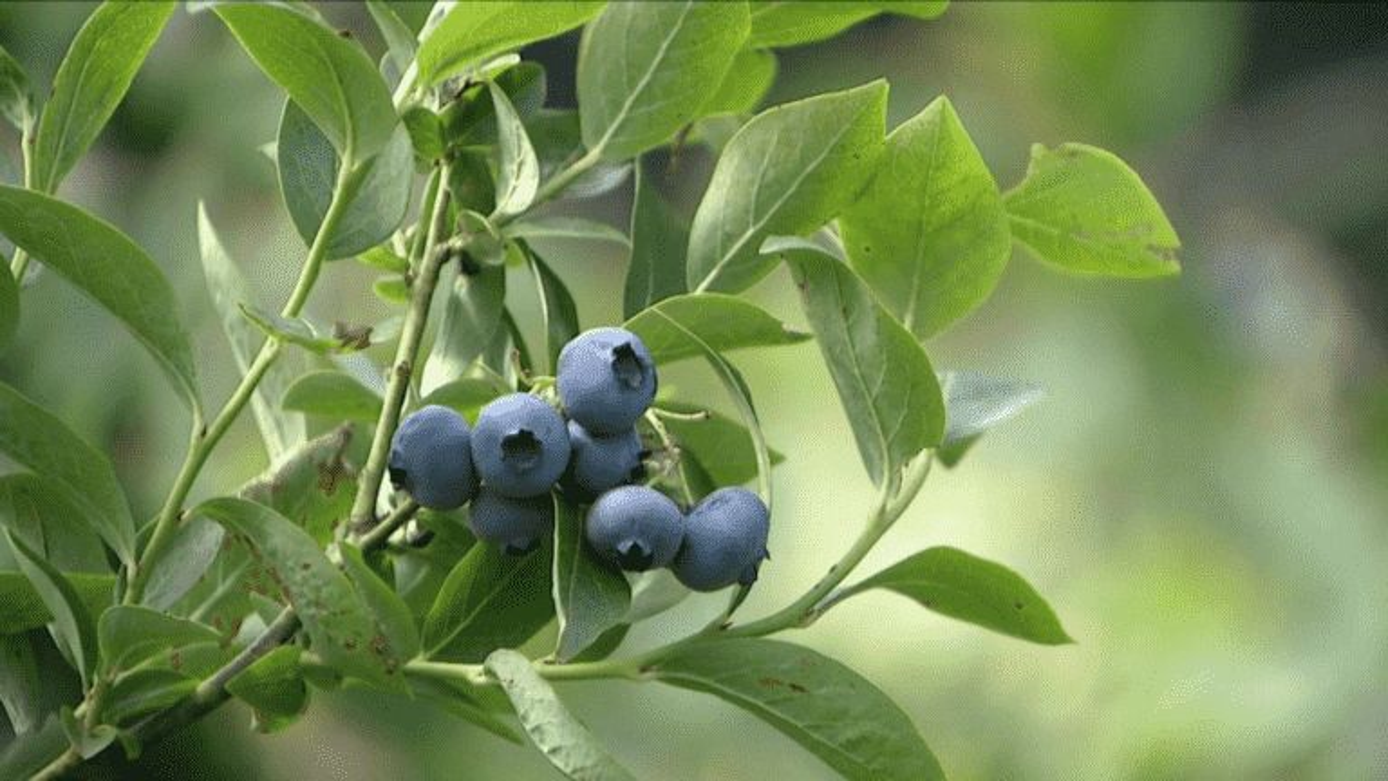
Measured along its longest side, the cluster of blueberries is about 53 millimeters.
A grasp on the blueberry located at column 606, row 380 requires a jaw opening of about 15 millimeters.
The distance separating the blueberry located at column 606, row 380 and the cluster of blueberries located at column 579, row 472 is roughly 19 millimeters.
